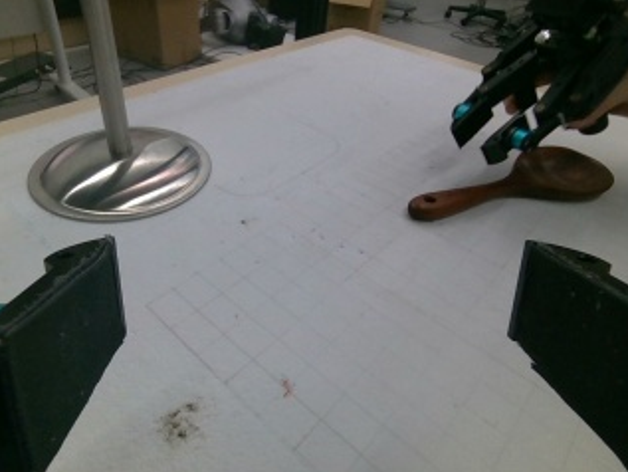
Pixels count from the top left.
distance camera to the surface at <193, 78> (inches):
21
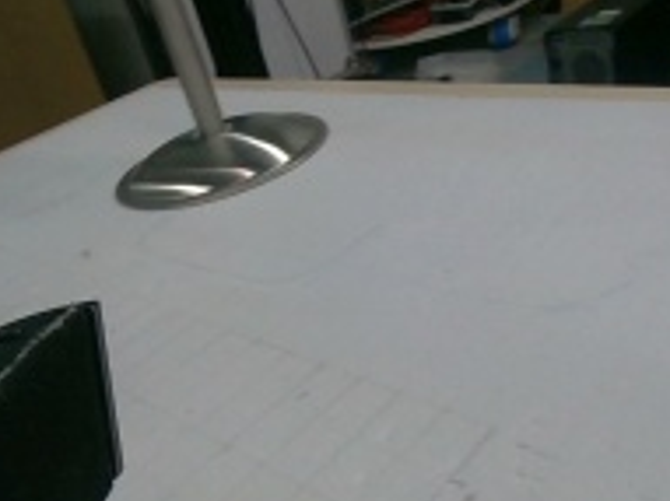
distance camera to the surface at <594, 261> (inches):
12
